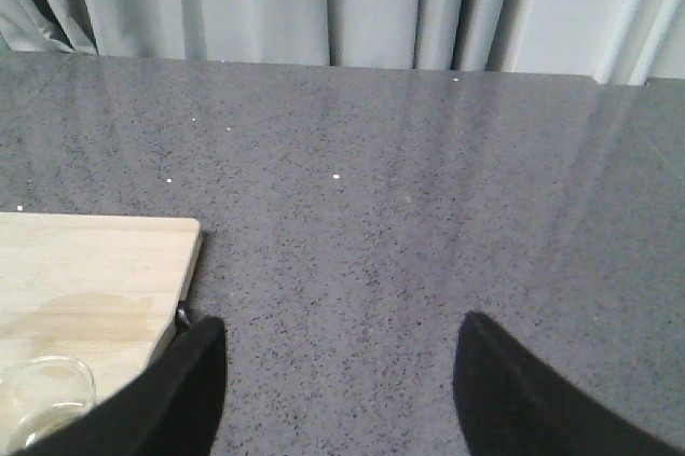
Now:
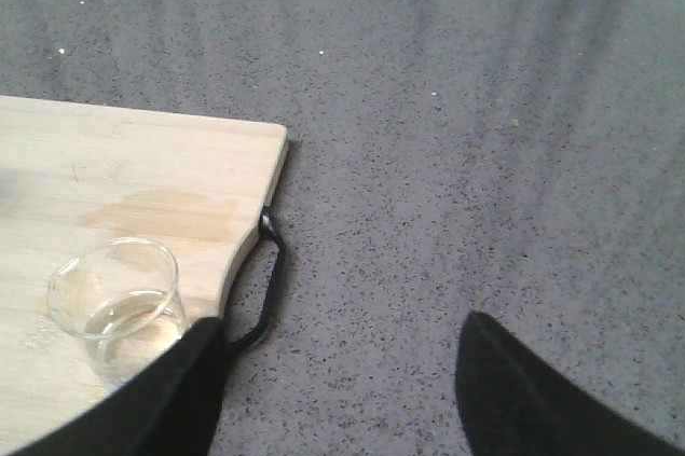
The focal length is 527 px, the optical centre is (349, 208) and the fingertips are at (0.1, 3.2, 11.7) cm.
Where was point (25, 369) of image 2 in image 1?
out of view
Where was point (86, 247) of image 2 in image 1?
[6, 361]
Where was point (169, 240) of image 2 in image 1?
[88, 344]
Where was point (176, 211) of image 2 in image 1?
[93, 314]
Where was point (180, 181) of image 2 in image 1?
[97, 283]
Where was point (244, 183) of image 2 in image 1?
[160, 280]
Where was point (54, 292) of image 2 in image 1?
out of view
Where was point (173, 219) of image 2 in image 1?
[90, 322]
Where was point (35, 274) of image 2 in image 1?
out of view
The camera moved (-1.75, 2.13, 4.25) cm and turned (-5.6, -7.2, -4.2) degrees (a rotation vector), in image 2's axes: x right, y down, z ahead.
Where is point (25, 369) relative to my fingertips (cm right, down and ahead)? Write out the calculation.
In image 1: out of view, so can't triangulate
Depth by eye ≈ 24.8 cm
Right of the camera ≈ -15.1 cm
Down from the camera ≈ 7.5 cm
From the fingertips = (right, down, depth) − fingertips = (-15.1, 7.5, 24.8) − (0.1, 3.2, 11.7) = (-15.2, 4.3, 13.1) cm
Between the fingers? no
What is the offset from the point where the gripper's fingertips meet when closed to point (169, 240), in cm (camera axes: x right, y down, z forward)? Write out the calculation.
In image 1: (88, 344)
Lens distortion: small
Without the rotation = (88, 344) rotated by (5.6, 7.2, 4.2) degrees = (163, 269)
Disparity in y = 269 − 240 = 29 px
Pixels from centre = 269 − 208 = 61 px
Depth = (focal length × move down − pixels from centre × move ahead) / disparity = (527 × 2.13 − 61 × 4.25) / 29 = (1122.51 − 259.25) / 29 = 863.26 / 29 = 29.8 cm
Right of the camera = (x − centre x) × depth / focal length = (169 − 349) × 29.8 / 527 = -10.2 cm
Down from the camera = (y − centre y) × depth / focal length = (240 − 208) × 29.8 / 527 = 1.8 cm
From the fingertips = (right, down, depth) − fingertips = (-10.2, 1.8, 29.8) − (0.1, 3.2, 11.7) = (-10.3, -1.4, 18.1) cm
Between the fingers? no
